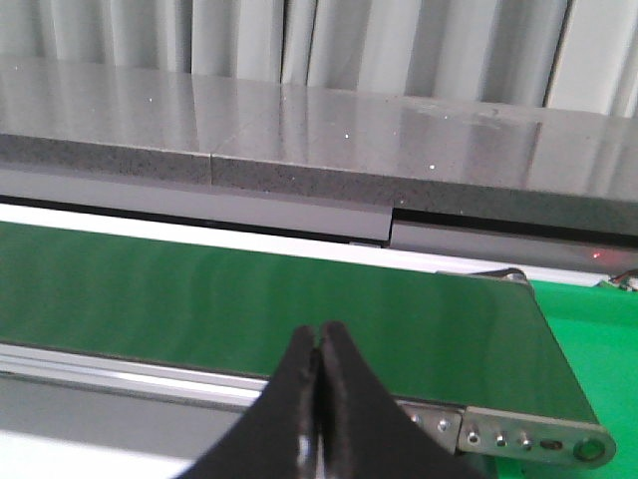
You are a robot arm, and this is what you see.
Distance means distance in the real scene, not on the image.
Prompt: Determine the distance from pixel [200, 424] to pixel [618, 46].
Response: 1111 millimeters

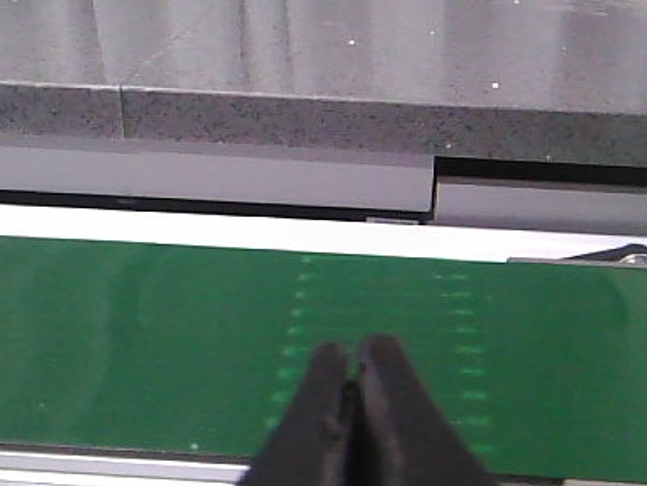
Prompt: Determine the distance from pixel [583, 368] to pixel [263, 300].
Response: 141 millimeters

